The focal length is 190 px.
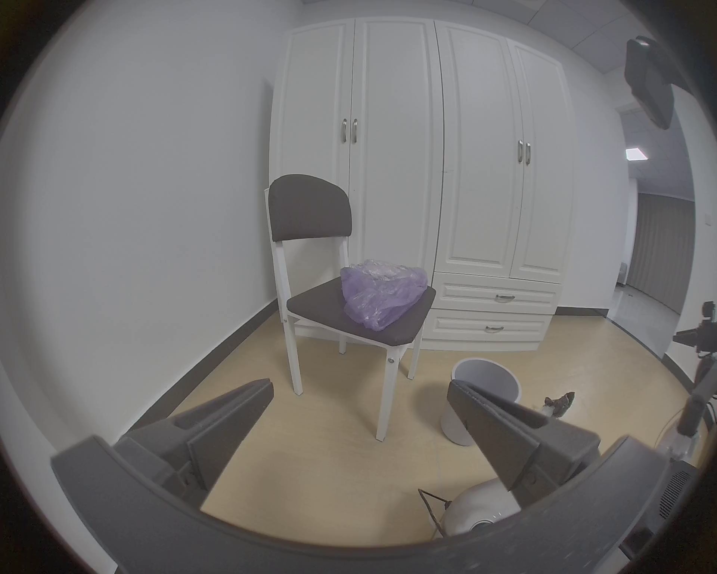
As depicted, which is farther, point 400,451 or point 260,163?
point 260,163

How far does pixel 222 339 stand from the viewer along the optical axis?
2.788ft

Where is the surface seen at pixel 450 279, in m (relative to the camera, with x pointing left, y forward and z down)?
(-0.431, 0.848, -0.040)

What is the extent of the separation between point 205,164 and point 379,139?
2.477ft

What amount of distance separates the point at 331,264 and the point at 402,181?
48.4 cm

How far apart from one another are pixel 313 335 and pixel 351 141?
1.001m

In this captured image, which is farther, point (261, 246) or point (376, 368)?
point (261, 246)

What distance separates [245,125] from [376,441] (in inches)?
60.83

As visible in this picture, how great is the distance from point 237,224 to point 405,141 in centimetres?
90.5

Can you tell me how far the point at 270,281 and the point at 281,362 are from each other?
594 millimetres

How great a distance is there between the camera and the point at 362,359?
36.82 inches

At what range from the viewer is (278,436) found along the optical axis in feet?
1.735

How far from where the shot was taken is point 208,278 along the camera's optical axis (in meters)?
0.752

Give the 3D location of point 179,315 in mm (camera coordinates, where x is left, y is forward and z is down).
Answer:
(716, 603, 110)

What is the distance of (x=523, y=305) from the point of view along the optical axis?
82.2cm

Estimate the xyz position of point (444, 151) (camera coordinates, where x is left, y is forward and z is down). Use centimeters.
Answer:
(-36.6, 66.4, -56.8)

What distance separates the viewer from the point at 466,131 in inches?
24.17

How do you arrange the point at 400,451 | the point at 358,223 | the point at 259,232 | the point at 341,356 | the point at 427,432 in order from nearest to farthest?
the point at 400,451
the point at 427,432
the point at 358,223
the point at 341,356
the point at 259,232

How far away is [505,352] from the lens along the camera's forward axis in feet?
3.065

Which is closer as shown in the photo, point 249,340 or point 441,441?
point 441,441

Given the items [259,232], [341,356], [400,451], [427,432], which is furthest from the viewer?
[259,232]

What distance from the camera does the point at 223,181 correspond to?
742 mm

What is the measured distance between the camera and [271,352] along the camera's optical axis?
0.945m
